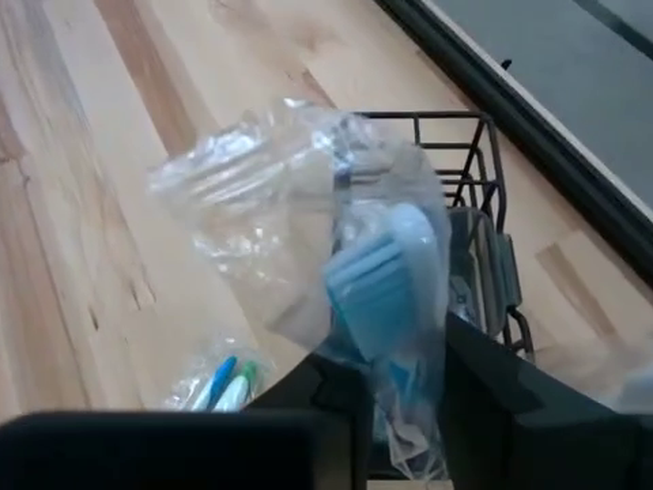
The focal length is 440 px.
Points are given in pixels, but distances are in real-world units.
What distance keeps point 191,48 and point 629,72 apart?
1.68 m

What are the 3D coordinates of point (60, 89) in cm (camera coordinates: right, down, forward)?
(-21.8, -12.8, 37.9)

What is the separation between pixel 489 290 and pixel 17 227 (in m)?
0.31

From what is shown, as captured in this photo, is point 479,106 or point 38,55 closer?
point 479,106

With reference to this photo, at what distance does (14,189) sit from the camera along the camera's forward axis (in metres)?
0.33

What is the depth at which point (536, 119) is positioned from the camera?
0.31 m

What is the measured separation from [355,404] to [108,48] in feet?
1.43

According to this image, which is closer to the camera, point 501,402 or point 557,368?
point 501,402

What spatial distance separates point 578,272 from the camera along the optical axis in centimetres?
27.0

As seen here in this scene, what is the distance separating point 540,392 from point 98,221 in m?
0.32

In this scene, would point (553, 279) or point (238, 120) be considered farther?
point (238, 120)

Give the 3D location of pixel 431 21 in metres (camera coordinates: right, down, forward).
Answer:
(0.089, -0.189, 0.367)

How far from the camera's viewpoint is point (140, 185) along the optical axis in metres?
0.33

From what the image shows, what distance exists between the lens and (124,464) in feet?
0.12

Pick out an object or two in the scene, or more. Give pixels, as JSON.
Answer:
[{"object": "wrapped toothbrush", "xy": [380, 294]}]

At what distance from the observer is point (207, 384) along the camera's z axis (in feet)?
0.81

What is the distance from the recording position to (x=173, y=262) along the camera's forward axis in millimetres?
296

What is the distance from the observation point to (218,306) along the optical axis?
27.9 centimetres
